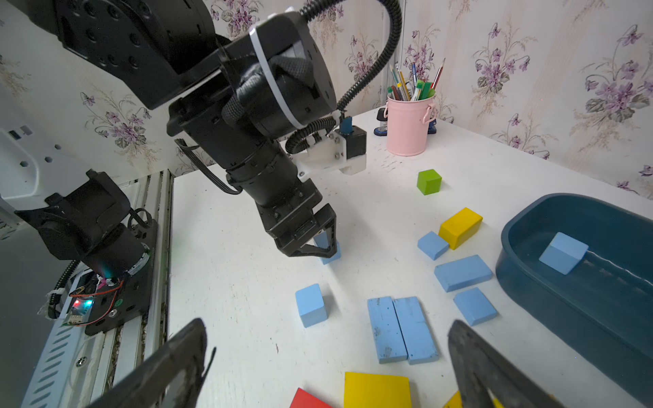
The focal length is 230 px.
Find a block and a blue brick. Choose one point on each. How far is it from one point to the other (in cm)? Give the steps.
Block: pixel (388, 340), depth: about 24.3 cm
Blue brick: pixel (459, 274), depth: about 29.0 cm
Offset in the image plane: about 11.4 cm
Depth offset = 29.0 - 24.3 = 4.7 cm
Total distance = sqrt(offset in the image plane^2 + depth offset^2) = sqrt(11.4^2 + 4.7^2) = 12.3 cm
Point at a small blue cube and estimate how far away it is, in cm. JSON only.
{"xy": [563, 254], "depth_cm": 27.8}
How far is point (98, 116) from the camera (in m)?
0.50
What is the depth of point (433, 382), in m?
0.23
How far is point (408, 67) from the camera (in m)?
0.73
